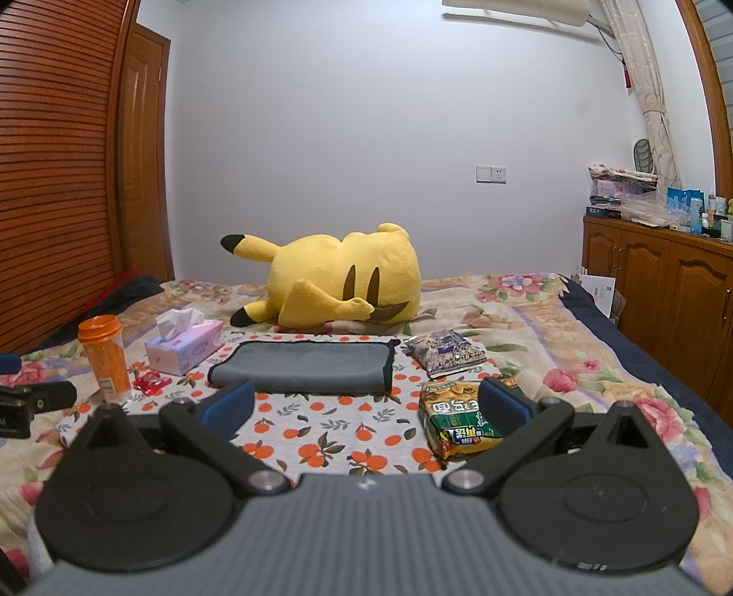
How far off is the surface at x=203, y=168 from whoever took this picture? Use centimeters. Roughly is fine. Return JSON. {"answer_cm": 185}
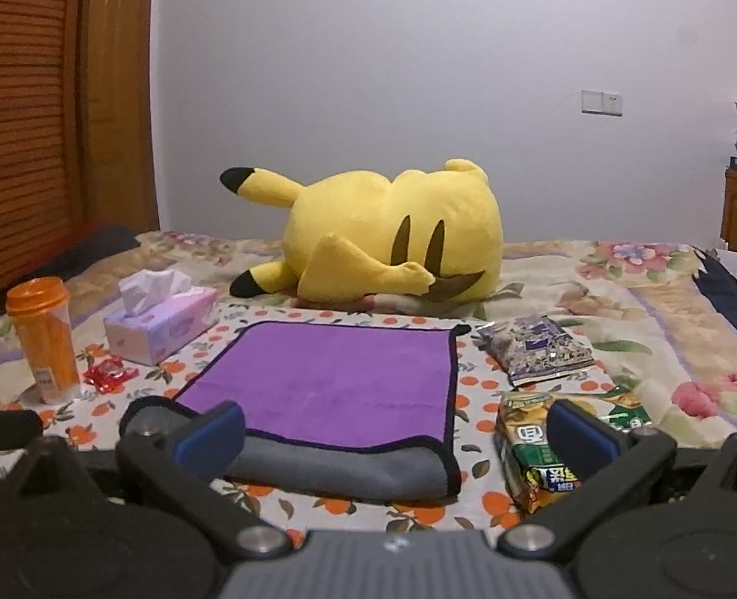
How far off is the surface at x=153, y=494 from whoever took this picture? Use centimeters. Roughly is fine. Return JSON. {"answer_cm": 7}
